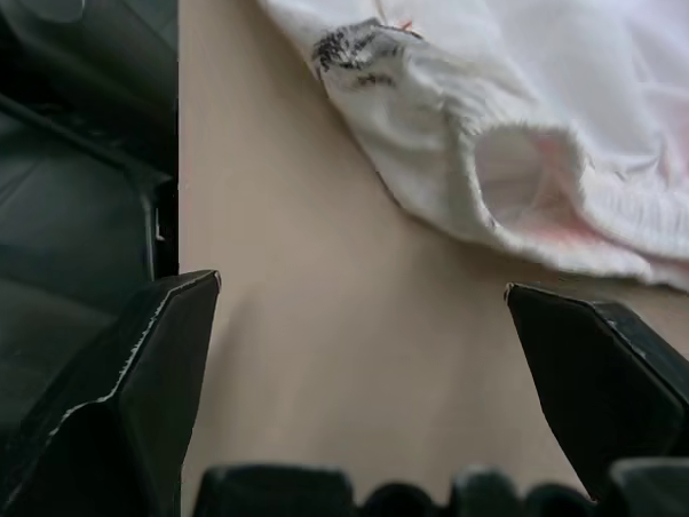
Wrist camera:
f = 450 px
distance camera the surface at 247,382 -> Approximately 12.9 centimetres
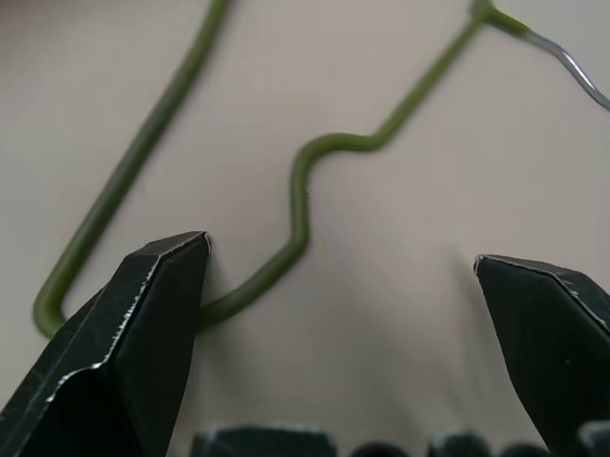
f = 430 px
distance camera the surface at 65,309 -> Approximately 9.2 centimetres
